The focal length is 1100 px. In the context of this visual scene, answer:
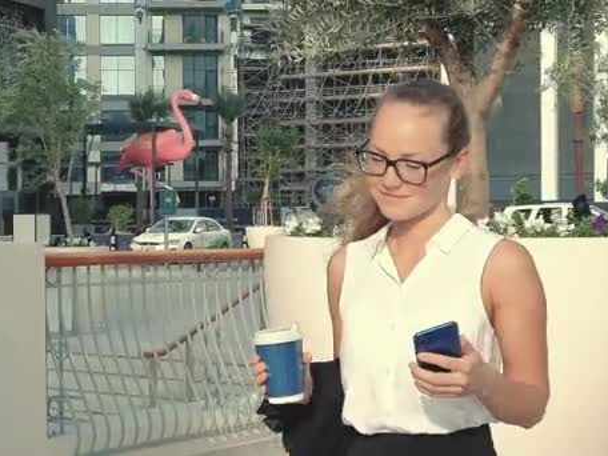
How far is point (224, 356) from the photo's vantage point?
6.98 m

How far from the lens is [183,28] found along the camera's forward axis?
76961 mm

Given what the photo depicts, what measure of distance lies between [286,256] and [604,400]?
164cm

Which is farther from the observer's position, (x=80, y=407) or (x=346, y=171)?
(x=80, y=407)

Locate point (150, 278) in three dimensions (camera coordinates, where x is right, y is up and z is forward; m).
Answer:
(-0.87, -0.28, 6.21)

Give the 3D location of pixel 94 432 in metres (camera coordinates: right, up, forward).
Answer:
(-1.10, -1.07, 5.75)

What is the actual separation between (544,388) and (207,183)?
7420 centimetres

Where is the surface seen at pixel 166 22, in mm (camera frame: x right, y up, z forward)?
(-9642, 14399, 76923)

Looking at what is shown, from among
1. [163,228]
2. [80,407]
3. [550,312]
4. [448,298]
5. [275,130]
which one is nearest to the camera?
[448,298]

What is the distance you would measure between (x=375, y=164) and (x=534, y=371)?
0.47 metres

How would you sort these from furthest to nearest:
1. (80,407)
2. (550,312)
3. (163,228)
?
(163,228) > (80,407) > (550,312)

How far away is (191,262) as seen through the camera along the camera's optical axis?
21.4ft

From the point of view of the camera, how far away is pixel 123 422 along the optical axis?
5.98 m

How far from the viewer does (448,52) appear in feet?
21.2

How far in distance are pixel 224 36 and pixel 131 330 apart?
72293mm

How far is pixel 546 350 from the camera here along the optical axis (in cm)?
206

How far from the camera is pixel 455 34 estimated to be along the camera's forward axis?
638cm

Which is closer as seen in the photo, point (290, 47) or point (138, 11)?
point (290, 47)

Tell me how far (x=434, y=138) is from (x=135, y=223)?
56.6m

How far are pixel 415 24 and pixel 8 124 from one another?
36850 millimetres

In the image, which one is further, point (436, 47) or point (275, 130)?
point (275, 130)

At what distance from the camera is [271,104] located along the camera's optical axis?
76.9 metres

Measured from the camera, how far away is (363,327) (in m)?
2.06
